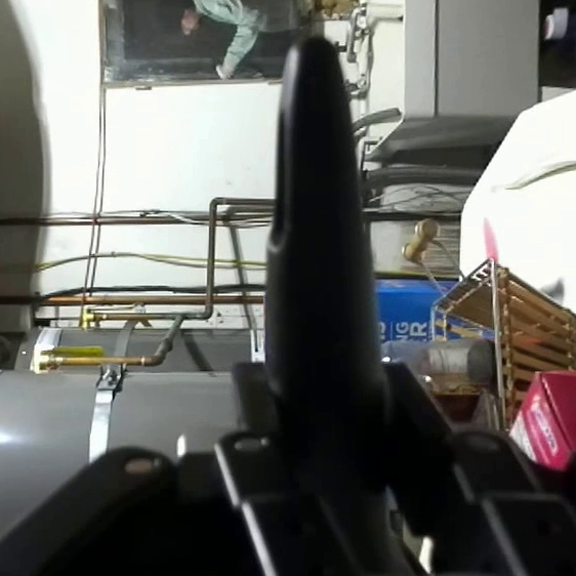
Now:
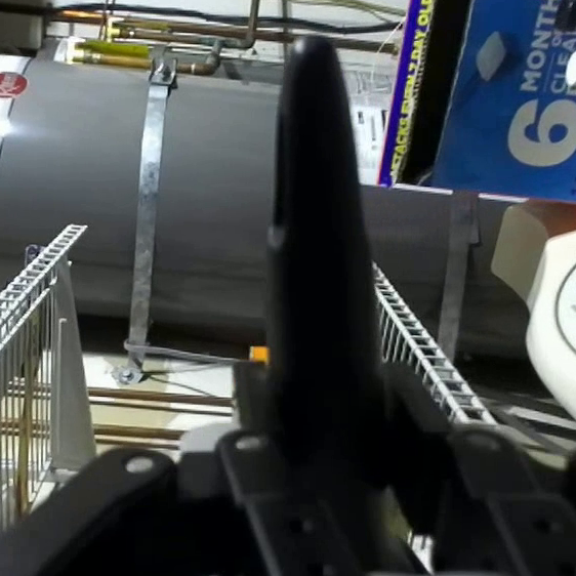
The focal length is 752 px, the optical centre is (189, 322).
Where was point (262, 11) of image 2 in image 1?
[219, 282]
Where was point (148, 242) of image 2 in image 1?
hidden
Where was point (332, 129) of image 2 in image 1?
moved
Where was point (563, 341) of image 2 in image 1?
out of view
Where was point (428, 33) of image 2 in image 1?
hidden
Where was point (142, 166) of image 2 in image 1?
hidden
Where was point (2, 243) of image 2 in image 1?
out of view
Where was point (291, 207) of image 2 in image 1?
moved
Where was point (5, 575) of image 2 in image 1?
on the gripper
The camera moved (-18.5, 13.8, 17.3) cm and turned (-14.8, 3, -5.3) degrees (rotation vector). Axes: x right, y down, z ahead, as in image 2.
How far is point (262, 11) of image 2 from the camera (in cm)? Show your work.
In image 1: (219, 282)
Lens distortion: small
Without the rotation = (219, 282) rotated by (14.8, -3, 5.3) degrees = (193, 82)
Parallax in y = 82 − 11 = 71 px
Pixels from centre = 82 − 322 = -240 px
Depth = (focal length × move down − pixels from centre × move ahead) ÷ parallax = (752 × 13.8 − (-240) × 17.3) ÷ 71 = (10377.6 − (-4152)) ÷ 71 = 14529.6 ÷ 71 = 204.6 cm
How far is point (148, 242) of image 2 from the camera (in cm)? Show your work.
In image 1: hidden, so can't triangulate
Depth ≈ 126.2 cm
